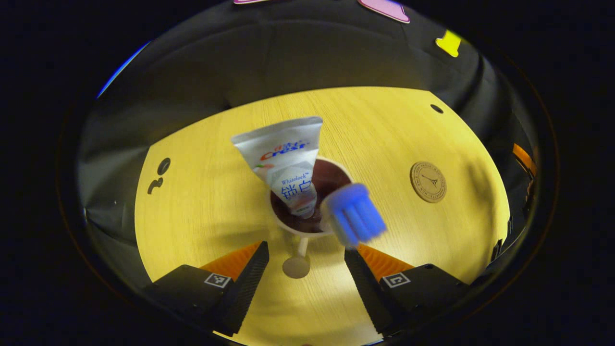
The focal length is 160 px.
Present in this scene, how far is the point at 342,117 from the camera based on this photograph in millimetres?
305

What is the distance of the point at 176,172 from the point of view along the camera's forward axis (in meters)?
0.252

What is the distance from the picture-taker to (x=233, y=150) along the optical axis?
271mm

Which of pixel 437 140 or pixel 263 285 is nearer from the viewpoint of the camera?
pixel 263 285

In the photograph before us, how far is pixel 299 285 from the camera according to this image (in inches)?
6.39

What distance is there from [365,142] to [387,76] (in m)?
0.299

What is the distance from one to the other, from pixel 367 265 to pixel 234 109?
16.95 inches

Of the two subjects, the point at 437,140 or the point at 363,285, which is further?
the point at 437,140

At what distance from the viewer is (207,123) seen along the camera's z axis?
0.320 metres

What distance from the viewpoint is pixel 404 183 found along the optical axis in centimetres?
23.0

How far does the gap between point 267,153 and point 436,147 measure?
0.376 metres

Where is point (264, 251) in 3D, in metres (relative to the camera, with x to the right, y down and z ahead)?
(-0.039, 0.075, 0.130)

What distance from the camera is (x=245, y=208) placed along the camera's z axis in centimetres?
21.6

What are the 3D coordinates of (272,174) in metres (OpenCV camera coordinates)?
(-0.022, -0.004, 0.101)

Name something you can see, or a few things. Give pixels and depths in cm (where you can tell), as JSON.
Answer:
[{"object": "toothbrush", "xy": [354, 220]}, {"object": "desktop", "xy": [202, 202], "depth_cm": 22.1}, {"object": "cup", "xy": [288, 227]}, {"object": "coaster", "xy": [427, 181], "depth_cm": 22.8}, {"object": "toothpaste", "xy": [285, 158], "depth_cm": 9.7}]

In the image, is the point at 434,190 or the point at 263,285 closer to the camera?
the point at 263,285

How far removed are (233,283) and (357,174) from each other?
227 mm

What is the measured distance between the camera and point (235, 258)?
10.0 centimetres
